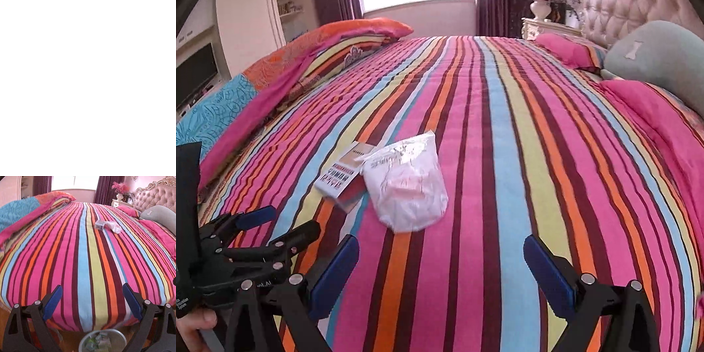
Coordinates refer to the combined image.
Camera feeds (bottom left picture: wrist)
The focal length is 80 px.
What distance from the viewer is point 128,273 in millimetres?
236

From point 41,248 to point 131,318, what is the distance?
381 millimetres

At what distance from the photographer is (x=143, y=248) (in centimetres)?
34.5

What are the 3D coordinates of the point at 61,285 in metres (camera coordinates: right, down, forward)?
(-0.067, 0.054, 0.196)

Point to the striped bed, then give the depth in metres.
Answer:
[84,260], 0.256 metres

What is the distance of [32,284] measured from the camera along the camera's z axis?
18.6cm

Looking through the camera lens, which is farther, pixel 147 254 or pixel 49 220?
pixel 49 220

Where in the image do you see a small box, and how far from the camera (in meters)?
[99,225], 0.385 meters

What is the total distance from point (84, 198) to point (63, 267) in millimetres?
2909

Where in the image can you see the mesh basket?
(103, 340)

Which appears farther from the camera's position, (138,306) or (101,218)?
(101,218)

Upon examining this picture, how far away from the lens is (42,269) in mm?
220

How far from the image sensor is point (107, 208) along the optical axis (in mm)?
1019

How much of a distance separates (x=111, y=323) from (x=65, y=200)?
1.199 metres

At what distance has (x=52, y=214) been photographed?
56.4 cm

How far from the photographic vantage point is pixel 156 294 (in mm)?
191

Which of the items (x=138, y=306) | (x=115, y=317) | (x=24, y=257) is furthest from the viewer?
(x=24, y=257)

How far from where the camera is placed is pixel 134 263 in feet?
0.876

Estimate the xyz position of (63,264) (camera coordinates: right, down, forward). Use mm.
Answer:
(-71, 1, 238)

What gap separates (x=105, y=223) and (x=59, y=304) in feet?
1.376

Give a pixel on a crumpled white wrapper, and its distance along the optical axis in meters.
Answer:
[114, 226], 0.378 meters
